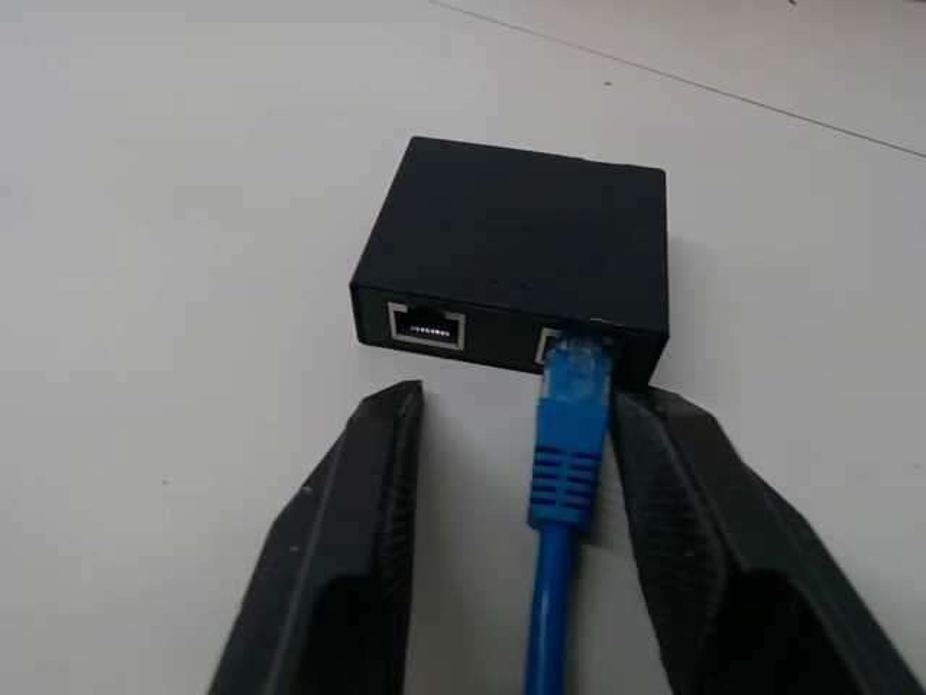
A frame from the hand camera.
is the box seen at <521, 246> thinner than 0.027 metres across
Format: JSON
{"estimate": false}
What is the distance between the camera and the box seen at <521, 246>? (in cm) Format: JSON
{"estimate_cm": 9.4}
